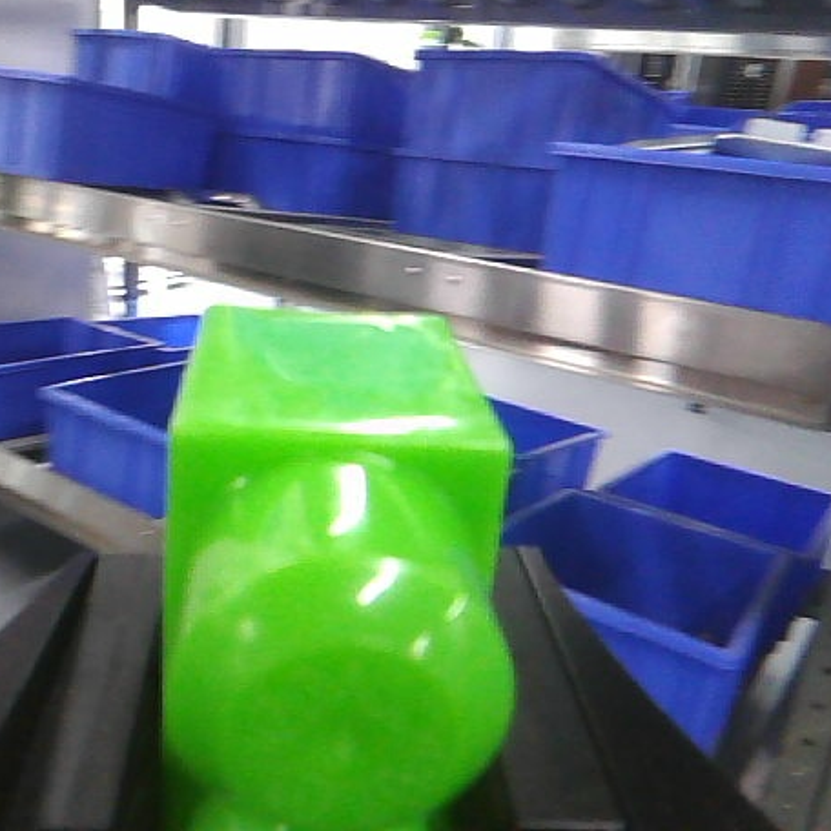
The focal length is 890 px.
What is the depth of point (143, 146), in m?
1.684
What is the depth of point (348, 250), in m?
1.190
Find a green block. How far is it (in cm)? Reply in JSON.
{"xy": [330, 485], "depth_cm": 8.4}
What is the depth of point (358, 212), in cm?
186.0
